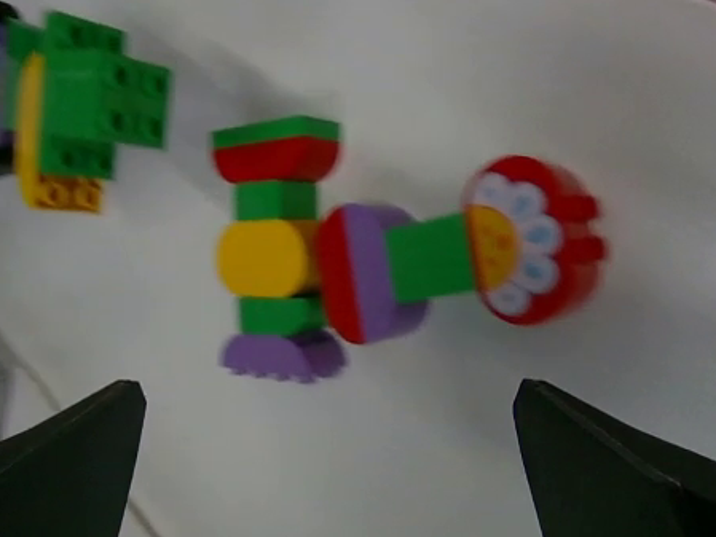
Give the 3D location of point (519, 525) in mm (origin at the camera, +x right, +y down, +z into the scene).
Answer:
(70, 112, 269)

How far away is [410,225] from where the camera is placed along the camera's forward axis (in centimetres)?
26.1

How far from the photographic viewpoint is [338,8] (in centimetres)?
31.5

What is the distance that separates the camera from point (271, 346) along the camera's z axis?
312 mm

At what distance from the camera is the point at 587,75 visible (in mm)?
246

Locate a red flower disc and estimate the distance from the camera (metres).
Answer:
(533, 241), 0.230 metres

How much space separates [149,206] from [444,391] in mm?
238

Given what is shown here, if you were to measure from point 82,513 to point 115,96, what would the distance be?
161 mm

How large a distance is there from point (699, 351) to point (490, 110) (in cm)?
12.5

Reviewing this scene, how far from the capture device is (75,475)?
0.11 m

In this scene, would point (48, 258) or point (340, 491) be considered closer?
point (340, 491)

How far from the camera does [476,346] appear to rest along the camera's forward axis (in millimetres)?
279

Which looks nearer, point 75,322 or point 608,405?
point 608,405

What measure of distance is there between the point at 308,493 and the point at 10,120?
237 mm

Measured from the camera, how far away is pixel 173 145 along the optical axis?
0.40m

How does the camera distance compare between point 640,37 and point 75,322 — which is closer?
point 640,37

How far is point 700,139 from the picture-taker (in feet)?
0.73

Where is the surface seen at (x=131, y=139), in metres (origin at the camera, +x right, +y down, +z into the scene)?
(-0.084, -0.048, 0.231)
